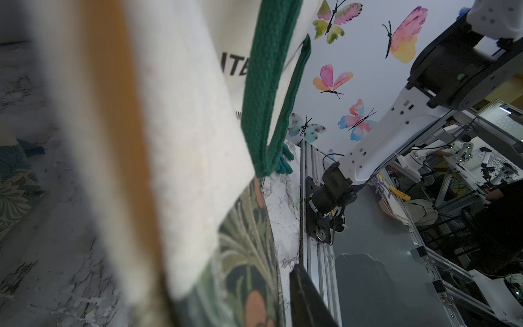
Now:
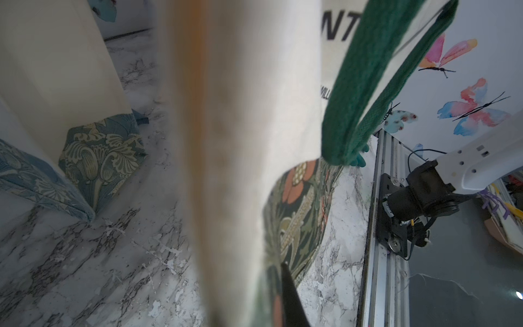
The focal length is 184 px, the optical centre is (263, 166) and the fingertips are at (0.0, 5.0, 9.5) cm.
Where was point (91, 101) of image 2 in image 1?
out of view
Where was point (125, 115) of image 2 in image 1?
[7, 147]
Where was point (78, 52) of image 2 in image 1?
out of view
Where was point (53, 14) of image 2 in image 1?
out of view
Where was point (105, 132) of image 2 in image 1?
out of view
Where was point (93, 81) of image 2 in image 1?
out of view
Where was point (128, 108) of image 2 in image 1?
[11, 138]
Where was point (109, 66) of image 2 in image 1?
out of view
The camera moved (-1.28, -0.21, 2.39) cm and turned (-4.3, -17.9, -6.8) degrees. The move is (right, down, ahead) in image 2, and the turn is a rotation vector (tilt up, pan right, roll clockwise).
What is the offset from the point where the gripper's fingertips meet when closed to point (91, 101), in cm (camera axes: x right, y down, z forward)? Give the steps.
In image 1: out of view, so can't triangulate
Depth by eye: about 19.6 cm
Right of the camera: about -18.4 cm
Down from the camera: about -6.5 cm
From the fingertips = (right, down, depth) - fingertips = (-18.4, -6.5, 19.6) - (0.0, 5.0, 9.5) = (-18.4, -11.5, 10.1) cm
If I closed now, would that point be between the fingertips? no
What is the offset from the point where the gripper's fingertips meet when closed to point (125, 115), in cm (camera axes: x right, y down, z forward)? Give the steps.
In image 1: (7, 147)
Lens distortion: small
Corrected for the turn = (7, 147) rotated by (4.3, 17.9, 6.8) degrees = (129, 121)
Parallax in y = 121 - 115 = 6 px, too small to triangulate
Depth by eye: about 23.9 cm
Right of the camera: about -18.0 cm
Down from the camera: about -6.3 cm
From the fingertips = (right, down, depth) - fingertips = (-18.0, -6.3, 23.9) - (0.0, 5.0, 9.5) = (-18.0, -11.3, 14.4) cm
If I closed now, would that point be between the fingertips? no
